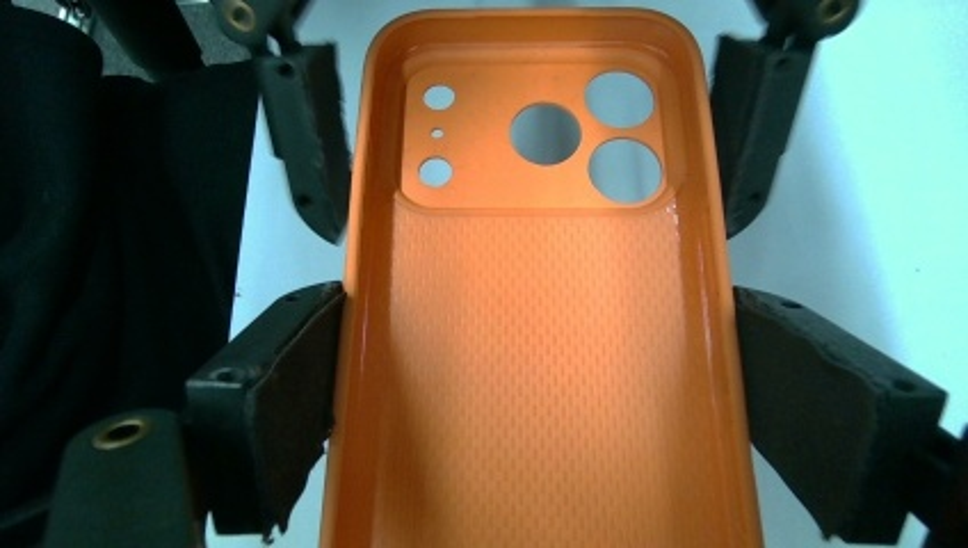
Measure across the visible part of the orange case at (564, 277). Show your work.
Actual span ~ 6.7 cm
Edges: (346, 279), (727, 276)
Apparent span = sqrt((727 - 346)**2 + (279 - 276)**2) = 381 px
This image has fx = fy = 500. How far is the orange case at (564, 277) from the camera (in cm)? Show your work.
Depth = focal length * actual span / apparent span = 500 * 6.7 / 381 = 8.8 cm
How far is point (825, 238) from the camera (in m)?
0.19
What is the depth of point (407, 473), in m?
0.08
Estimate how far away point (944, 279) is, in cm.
18.2
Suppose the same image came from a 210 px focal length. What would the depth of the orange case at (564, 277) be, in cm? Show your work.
Depth = focal length * actual span / apparent span = 210 * 6.7 / 381 = 3.7 cm
